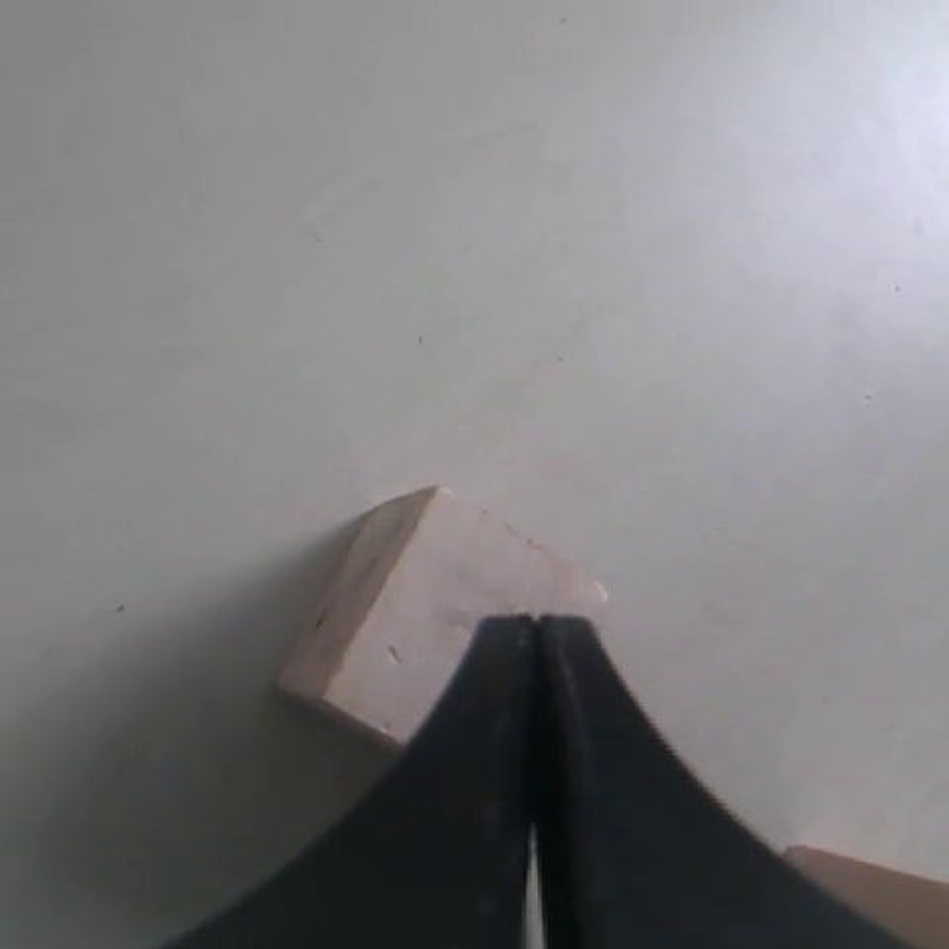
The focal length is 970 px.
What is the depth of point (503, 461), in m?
0.22
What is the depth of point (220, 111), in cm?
20.7
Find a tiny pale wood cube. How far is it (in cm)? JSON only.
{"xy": [426, 602], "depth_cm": 16.4}
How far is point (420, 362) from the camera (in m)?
0.22
